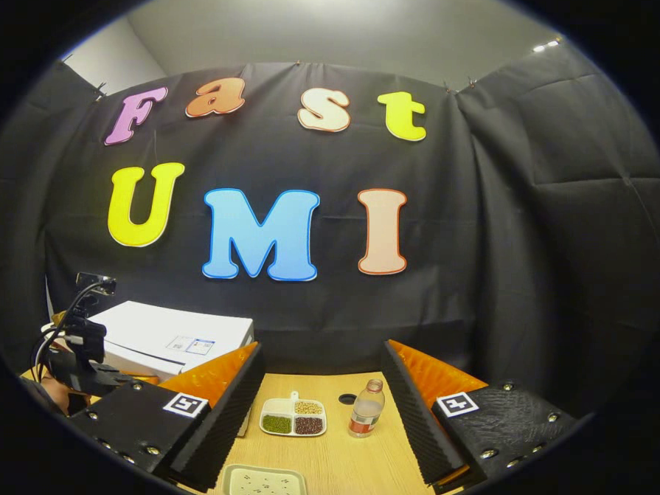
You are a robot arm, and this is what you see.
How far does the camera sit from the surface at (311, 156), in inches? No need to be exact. 26 in.
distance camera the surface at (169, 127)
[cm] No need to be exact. 57 cm.
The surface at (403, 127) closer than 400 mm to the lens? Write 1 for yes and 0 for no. 0
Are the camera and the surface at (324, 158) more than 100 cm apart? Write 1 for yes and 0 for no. 0
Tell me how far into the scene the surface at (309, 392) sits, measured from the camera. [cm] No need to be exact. 55 cm.
